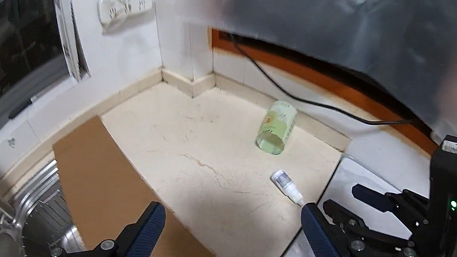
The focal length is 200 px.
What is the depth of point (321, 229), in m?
0.084
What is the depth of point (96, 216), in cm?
30.6
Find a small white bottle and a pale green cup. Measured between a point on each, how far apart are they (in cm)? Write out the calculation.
Small white bottle: at (285, 184), depth ≈ 36.9 cm
Pale green cup: at (277, 129), depth ≈ 39.6 cm
Difference in the image plane ≈ 10.8 cm
Depth difference = 39.6 − 36.9 = 2.7 cm
Total distance = √(difference in the image plane² + depth difference²) = √(10.8² + 2.7²) = 11.1 cm
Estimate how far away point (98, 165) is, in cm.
38.8
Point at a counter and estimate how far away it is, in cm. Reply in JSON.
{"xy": [187, 139], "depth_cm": 45.7}
